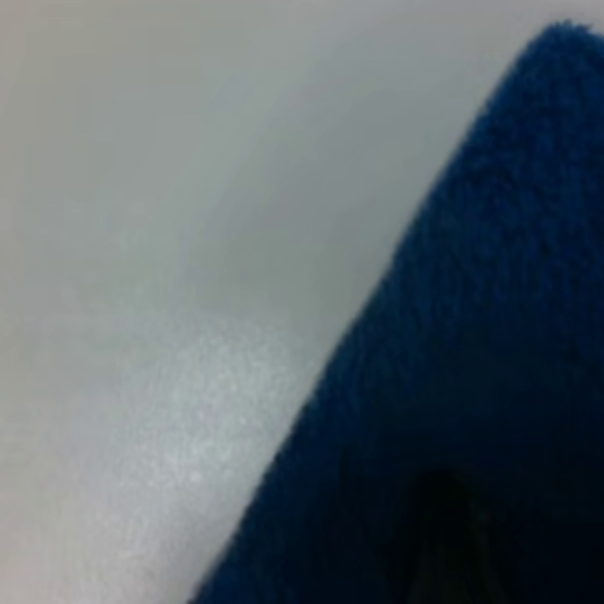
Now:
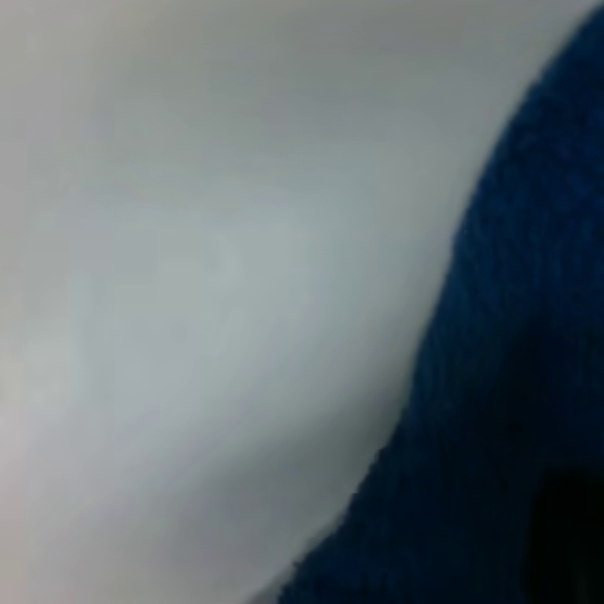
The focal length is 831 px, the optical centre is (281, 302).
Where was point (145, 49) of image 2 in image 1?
out of view
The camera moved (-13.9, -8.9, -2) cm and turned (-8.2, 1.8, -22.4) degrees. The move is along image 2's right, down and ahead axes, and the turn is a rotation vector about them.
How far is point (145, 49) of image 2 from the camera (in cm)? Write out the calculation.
Same point in image 1: out of view, so can't triangulate
Depth by eye ~ 12.3 cm
